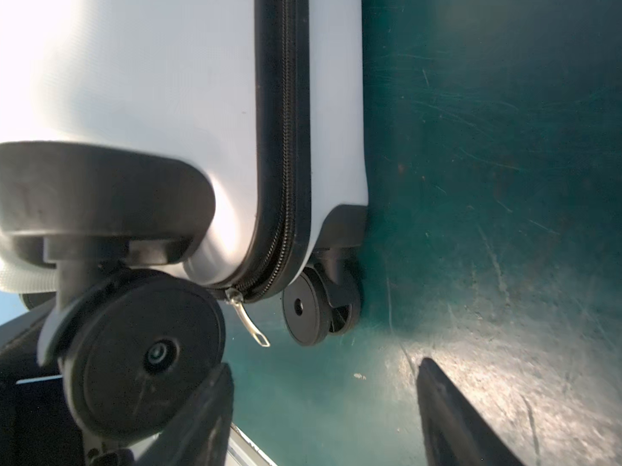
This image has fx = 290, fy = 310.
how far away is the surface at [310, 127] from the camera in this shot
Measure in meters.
Roughly 0.170 m.
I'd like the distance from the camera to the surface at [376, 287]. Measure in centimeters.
Roughly 23.5 cm.
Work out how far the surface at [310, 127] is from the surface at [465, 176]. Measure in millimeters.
Roughly 107 mm.
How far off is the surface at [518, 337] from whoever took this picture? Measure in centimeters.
Roughly 17.0 cm.
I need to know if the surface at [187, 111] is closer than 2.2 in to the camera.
No.
